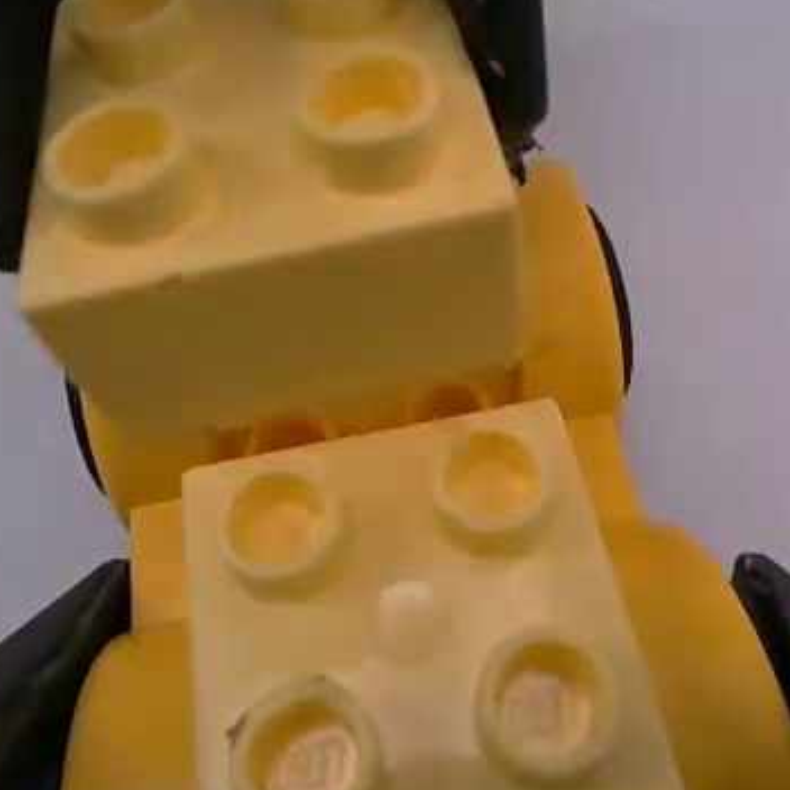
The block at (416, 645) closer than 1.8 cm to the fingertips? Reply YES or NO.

NO

